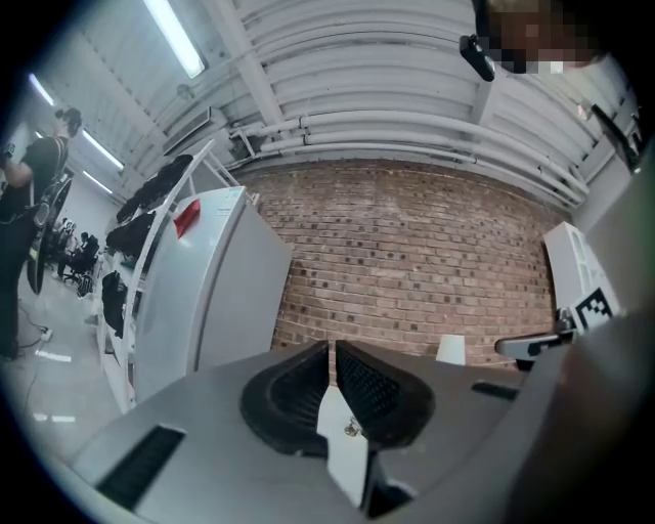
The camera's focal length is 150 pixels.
**Distance from camera to the spot at (310, 187): does it exceed 10 ft? Reply YES or NO.**
NO

**Compare the depth of the spot at (432, 344) and the spot at (296, 198). Which is farther?**
spot at (296, 198)

**Compare the depth of the spot at (241, 157) and the spot at (341, 363). Which is farther?**
spot at (241, 157)

